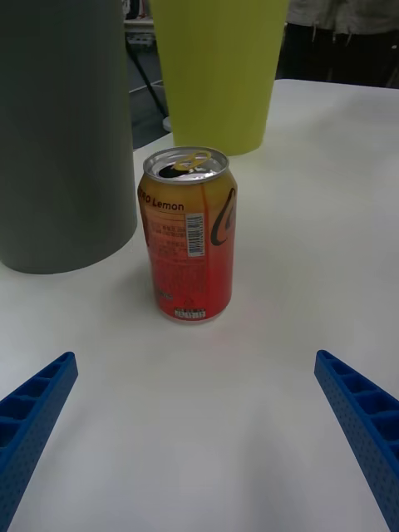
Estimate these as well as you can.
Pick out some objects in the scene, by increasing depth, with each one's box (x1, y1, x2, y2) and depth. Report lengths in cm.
red soda can: [138, 147, 237, 322]; 18.9 cm
gray bin: [0, 0, 136, 273]; 27.6 cm
yellow-green bin: [151, 0, 288, 155]; 42.1 cm

